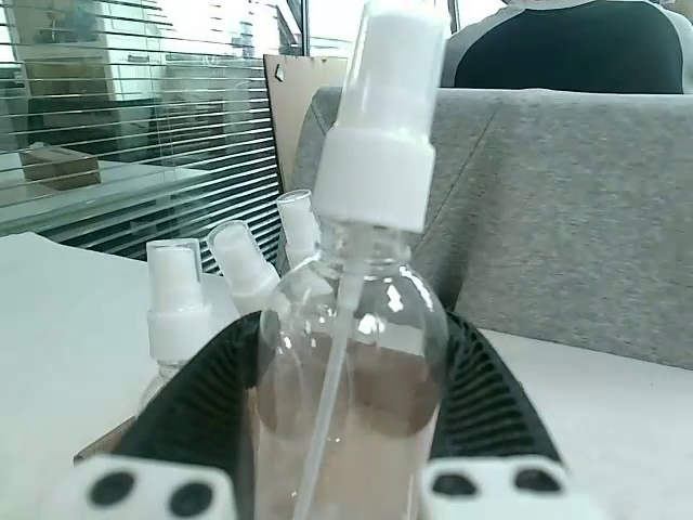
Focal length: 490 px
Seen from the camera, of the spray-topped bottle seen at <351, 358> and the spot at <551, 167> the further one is the spot at <551, 167>.
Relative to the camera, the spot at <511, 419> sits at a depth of 8.9 cm.
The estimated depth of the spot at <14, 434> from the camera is 30.4 cm.
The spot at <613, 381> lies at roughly 32.6 cm from the camera.
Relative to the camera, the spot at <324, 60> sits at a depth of 103.5 cm.
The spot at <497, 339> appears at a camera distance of 37.6 cm.
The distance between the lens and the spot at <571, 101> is 30.8 cm.
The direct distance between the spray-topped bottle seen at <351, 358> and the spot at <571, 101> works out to 27.3 cm.
